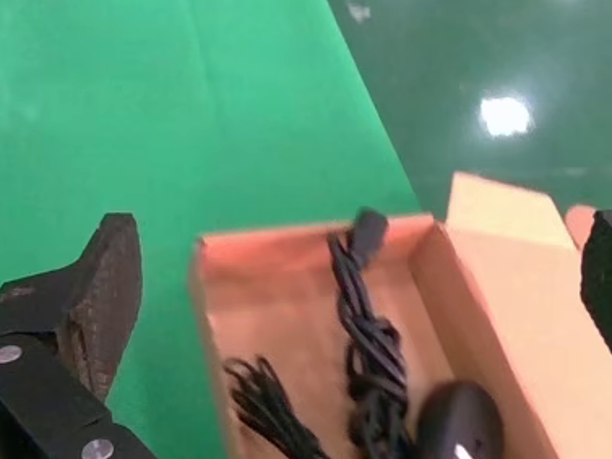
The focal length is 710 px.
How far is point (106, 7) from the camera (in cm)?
62.9
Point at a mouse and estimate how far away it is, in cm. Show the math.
Position in the image: (456, 420)
Edge pixels: (415, 444), (502, 452)
Apparent size = √((502 - 415)² + (452 - 444)²) = 87 px
Physical size ≈ 5.5 cm
Depth = focal length × physical size / apparent size = 710 × 5.5 / 87 = 44.9 cm
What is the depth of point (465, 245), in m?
0.496
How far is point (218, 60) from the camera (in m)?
0.630
